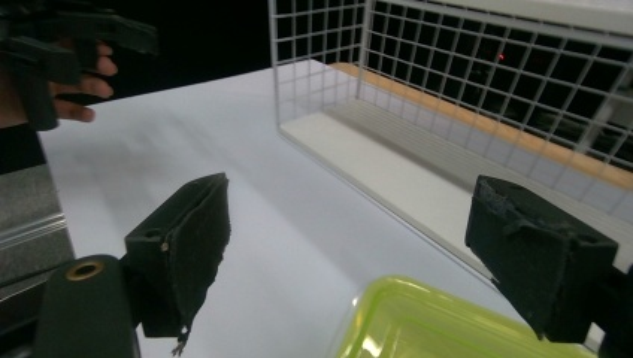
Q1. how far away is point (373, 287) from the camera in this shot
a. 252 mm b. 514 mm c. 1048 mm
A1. a

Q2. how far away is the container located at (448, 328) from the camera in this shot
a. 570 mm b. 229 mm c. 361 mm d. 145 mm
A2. b

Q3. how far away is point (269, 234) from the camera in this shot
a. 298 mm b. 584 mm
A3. a

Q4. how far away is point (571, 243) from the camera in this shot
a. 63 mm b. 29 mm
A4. a

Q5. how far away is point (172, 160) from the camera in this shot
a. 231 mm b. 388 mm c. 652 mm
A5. b

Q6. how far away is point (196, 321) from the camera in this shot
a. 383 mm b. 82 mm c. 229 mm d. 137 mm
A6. c

